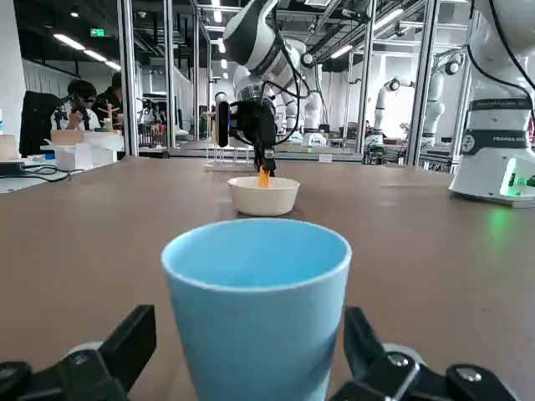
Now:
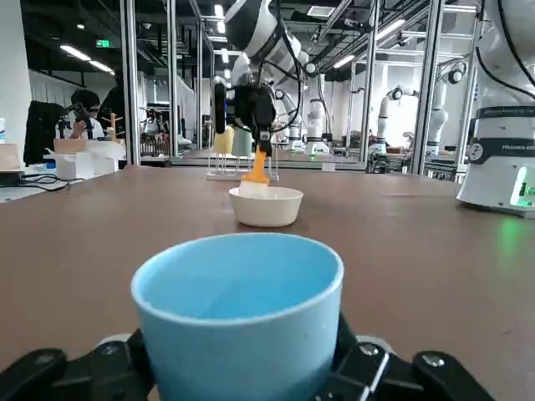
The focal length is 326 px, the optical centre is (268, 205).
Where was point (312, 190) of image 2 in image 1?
[309, 180]
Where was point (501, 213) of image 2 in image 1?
[491, 203]
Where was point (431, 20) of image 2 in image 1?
[428, 11]
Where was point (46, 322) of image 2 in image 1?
[62, 301]
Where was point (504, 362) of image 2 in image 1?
[479, 334]
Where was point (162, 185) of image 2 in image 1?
[161, 175]
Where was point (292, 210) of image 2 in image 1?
[290, 199]
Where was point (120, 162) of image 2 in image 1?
[119, 153]
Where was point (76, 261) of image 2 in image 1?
[84, 248]
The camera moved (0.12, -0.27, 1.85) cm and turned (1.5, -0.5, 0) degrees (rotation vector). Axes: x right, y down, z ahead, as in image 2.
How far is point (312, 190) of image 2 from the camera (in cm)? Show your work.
Same point in image 1: (309, 180)
Lens distortion: small
Without the rotation = (309, 180) rotated by (-1.5, 0.5, 0) degrees = (312, 189)
Parallax in y = 189 - 190 = -1 px, too small to triangulate
Depth ≈ 85.6 cm
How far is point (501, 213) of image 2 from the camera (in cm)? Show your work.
Same point in image 1: (491, 203)
Lens distortion: small
Without the rotation = (491, 203) rotated by (-1.5, 0.5, 0) degrees = (495, 212)
Parallax in x = 495 - 501 = -6 px, too small to triangulate
Depth ≈ 65.0 cm
